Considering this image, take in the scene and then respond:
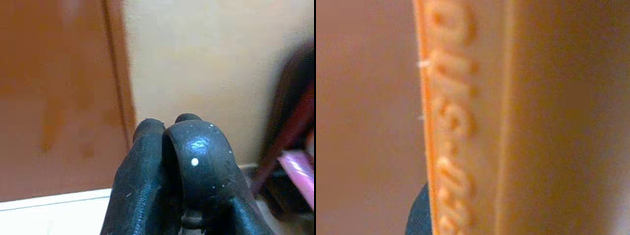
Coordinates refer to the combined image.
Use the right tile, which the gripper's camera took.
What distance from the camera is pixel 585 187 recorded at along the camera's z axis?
2.17 inches

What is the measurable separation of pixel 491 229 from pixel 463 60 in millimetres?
33

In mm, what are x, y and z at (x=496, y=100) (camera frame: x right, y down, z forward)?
(4, -3, 54)

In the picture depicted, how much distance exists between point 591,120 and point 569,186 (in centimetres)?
1.2

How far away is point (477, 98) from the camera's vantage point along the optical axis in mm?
55

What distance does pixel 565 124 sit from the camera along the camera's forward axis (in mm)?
51

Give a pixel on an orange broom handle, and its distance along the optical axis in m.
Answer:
(543, 114), 0.051 m

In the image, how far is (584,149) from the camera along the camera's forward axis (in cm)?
5.3

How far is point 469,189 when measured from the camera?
2.45 inches

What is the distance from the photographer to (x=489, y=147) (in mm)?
58

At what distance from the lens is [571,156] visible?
0.175 ft

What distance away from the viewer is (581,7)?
4.5 cm

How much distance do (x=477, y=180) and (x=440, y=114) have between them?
0.047ft

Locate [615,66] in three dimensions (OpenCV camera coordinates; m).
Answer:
(0.021, -0.008, 0.047)

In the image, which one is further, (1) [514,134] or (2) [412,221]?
(2) [412,221]

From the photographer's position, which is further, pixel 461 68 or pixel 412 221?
pixel 412 221
